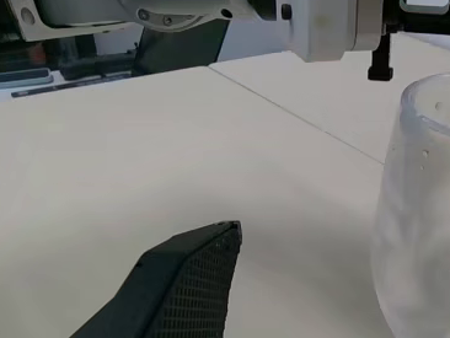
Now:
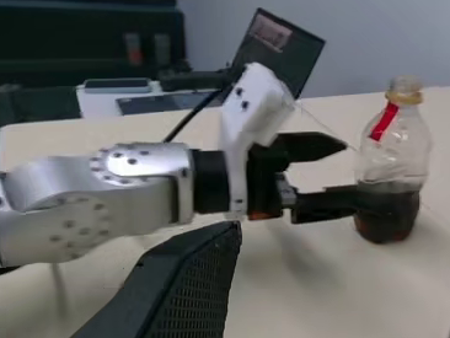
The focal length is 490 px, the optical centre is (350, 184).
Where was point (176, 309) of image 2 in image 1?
on the gripper
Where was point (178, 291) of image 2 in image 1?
on the gripper
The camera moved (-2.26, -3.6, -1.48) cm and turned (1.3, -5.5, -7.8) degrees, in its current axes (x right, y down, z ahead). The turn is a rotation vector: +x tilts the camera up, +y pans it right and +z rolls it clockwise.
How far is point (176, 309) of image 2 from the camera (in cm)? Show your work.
Match in image 1: it moves with the camera, so can't triangulate
Depth by eye ≈ 6.9 cm
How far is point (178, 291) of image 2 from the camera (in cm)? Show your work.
Match in image 1: it moves with the camera, so can't triangulate
Depth by eye ≈ 7.0 cm
